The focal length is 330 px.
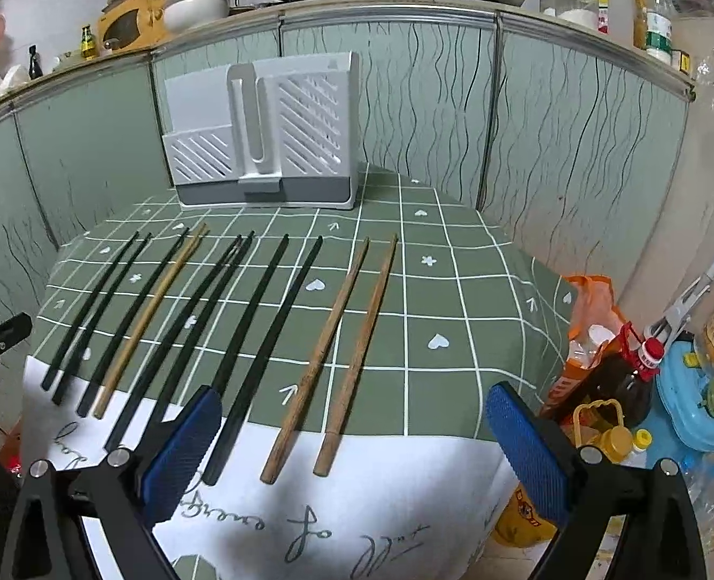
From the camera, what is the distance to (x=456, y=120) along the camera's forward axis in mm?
564

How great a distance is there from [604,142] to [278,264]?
0.636m

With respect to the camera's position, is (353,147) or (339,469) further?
(353,147)

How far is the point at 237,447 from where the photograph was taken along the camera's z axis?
0.166 m

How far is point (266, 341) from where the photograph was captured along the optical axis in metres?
0.224

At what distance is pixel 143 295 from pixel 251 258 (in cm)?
11.3

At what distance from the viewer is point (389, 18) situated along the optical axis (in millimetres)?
470

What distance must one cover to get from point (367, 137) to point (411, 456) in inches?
25.20

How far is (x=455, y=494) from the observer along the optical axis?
159mm

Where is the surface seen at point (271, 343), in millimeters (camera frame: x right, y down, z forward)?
(-60, 38, 225)

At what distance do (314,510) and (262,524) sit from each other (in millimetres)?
28

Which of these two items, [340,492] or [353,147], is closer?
[340,492]

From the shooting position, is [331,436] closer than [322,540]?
No

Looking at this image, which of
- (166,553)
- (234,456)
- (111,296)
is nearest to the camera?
(166,553)

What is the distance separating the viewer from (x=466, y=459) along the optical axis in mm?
171

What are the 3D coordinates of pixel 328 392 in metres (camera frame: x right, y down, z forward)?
(-0.018, 0.064, 0.199)

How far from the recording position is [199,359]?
0.697ft

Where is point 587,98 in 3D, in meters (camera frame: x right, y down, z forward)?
(0.428, -0.360, 0.420)

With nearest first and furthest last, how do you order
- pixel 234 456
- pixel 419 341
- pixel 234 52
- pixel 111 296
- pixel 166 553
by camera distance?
pixel 166 553 → pixel 234 456 → pixel 419 341 → pixel 111 296 → pixel 234 52

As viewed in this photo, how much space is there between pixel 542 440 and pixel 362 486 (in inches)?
4.36

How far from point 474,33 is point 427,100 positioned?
0.175 meters

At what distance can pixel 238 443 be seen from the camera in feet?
0.554

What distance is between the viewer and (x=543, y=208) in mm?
591
